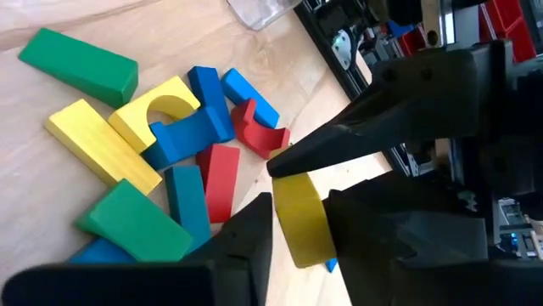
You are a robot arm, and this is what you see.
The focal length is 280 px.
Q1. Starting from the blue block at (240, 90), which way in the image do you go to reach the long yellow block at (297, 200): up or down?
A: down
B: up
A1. A

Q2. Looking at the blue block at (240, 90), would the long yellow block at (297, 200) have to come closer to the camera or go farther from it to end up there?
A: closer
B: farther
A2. B

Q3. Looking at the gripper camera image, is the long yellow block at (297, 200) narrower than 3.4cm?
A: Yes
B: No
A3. A

